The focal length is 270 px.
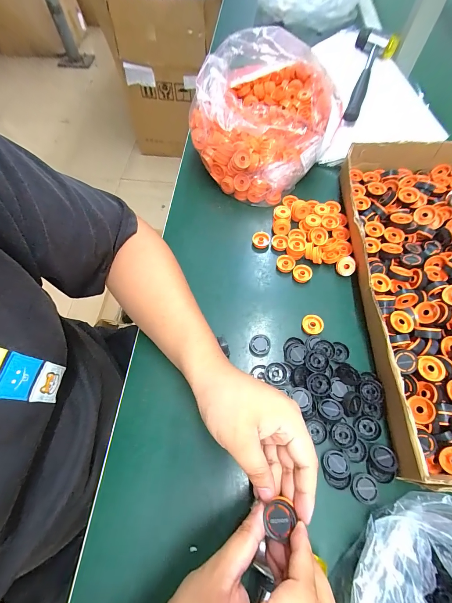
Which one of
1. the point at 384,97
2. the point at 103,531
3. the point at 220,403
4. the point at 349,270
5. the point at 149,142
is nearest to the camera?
the point at 220,403

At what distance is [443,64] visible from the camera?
0.559 metres

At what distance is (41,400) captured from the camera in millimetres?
258

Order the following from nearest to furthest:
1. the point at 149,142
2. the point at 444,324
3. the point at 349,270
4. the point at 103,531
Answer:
the point at 103,531
the point at 444,324
the point at 349,270
the point at 149,142

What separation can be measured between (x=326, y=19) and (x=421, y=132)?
1.325 feet

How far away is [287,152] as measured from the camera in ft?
1.346

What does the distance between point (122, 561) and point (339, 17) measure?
106.9 cm

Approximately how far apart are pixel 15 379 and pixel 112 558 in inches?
7.28

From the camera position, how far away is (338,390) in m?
0.303

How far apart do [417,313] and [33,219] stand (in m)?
0.396

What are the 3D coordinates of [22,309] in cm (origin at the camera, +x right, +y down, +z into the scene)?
(-16.4, 0.6, 22.1)

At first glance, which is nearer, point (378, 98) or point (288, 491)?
point (288, 491)

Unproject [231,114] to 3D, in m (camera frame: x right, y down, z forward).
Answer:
(0.007, -0.249, 0.363)

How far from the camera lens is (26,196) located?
0.673 feet

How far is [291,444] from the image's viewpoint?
0.221 metres

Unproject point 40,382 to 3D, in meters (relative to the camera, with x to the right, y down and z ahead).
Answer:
(-0.173, 0.075, 0.254)

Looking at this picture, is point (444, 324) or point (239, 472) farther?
point (444, 324)

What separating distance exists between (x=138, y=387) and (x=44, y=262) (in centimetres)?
17.1

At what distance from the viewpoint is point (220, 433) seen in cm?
22.3

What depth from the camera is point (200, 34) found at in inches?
50.33

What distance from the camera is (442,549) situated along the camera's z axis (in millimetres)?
209

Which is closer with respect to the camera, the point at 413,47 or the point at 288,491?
the point at 288,491

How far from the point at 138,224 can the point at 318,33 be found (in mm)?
770
